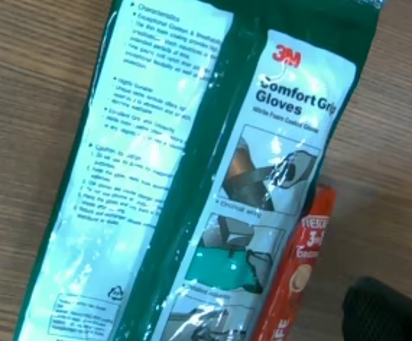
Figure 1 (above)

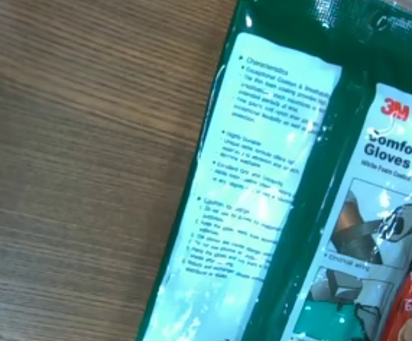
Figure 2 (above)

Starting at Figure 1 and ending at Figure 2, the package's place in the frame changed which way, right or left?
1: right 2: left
1
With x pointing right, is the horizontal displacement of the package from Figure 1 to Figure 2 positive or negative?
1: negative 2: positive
2
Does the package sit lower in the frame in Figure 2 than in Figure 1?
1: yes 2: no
1
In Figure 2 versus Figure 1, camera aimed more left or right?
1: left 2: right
1
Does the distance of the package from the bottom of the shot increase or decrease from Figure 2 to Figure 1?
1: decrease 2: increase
2
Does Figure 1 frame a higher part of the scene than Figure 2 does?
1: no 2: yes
1
